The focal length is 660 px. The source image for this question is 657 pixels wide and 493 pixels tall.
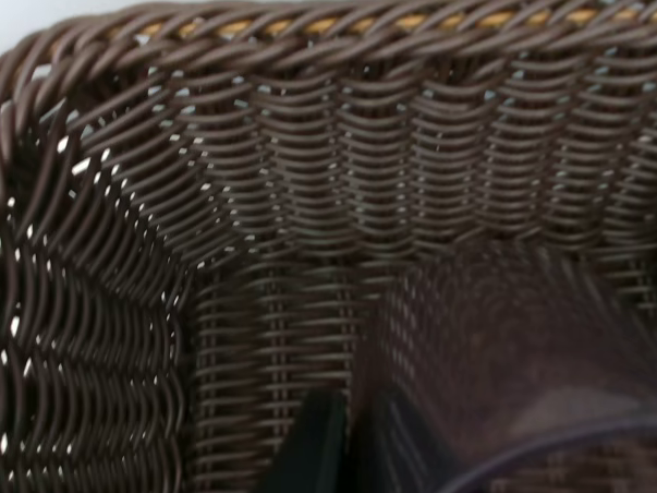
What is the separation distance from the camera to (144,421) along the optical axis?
0.668ft

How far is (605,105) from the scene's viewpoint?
0.577 ft

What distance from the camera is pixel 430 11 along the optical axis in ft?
0.509

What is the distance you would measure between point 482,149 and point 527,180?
0.023m

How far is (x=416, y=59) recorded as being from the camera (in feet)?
0.522

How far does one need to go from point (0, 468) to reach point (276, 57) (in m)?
0.111

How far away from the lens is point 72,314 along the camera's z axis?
0.562 ft

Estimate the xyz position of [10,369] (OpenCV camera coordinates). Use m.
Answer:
(-0.071, 0.027, 0.150)

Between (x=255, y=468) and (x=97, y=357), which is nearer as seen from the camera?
(x=97, y=357)

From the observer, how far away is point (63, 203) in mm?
168

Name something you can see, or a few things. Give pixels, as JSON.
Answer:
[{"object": "purple cup", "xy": [532, 345]}]

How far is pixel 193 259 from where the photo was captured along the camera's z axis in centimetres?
22.5

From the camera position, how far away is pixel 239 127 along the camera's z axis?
178 mm

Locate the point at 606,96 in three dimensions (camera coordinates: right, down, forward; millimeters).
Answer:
(73, -39, 173)

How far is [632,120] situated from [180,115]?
0.400ft

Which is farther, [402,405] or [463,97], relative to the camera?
[463,97]

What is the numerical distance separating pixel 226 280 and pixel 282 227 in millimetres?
29

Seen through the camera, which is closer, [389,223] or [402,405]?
[402,405]
